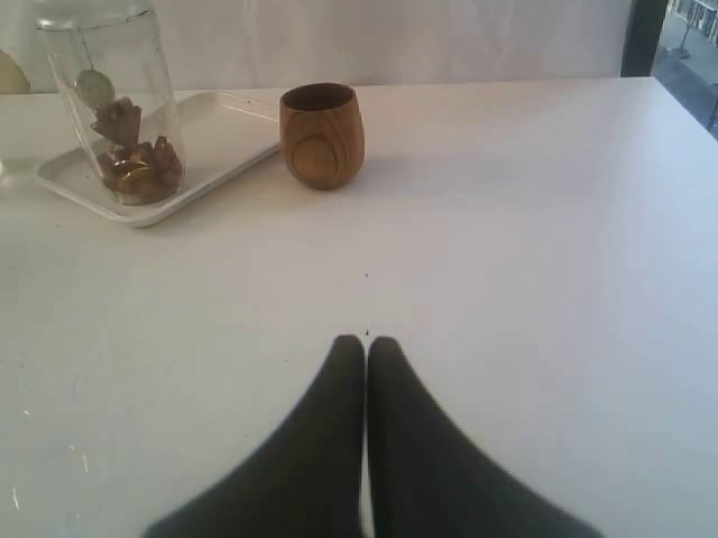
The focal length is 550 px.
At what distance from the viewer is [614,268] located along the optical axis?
371 millimetres

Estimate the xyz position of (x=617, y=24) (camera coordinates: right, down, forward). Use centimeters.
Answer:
(29.2, -25.0, 62.8)

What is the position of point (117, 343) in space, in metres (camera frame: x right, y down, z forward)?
(-0.148, 0.060, 0.343)

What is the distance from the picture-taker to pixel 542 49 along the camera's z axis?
648mm

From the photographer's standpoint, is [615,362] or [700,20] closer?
[615,362]

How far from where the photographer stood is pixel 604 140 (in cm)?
52.7

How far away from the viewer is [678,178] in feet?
1.509

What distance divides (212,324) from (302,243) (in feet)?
0.321

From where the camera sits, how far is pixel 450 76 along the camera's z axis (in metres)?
0.675

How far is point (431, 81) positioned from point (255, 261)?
1.270 ft

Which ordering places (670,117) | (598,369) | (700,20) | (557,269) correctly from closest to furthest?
(598,369) < (557,269) < (670,117) < (700,20)

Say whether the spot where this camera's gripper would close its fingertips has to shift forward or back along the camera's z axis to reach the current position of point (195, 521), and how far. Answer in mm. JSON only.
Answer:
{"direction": "back", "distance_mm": 60}

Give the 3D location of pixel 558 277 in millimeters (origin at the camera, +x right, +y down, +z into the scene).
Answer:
(133, 21, 367)

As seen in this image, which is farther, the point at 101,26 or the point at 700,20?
the point at 700,20

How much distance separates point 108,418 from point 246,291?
0.375 ft

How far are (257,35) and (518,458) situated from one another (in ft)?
1.861

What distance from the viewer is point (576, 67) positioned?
25.92 inches

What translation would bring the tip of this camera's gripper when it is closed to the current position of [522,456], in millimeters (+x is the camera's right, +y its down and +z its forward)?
(76, 65, 141)

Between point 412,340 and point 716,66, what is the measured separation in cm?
237.1

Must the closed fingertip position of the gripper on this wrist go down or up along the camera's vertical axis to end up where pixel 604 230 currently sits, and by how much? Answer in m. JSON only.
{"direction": "up", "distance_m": 0.045}

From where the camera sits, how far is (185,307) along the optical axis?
366 millimetres

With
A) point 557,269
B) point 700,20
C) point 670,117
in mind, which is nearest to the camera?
point 557,269

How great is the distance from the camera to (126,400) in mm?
306

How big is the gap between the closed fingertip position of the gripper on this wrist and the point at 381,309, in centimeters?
23.2

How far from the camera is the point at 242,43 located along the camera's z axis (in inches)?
26.31

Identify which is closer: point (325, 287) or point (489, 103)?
point (325, 287)

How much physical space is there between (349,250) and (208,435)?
0.559 feet
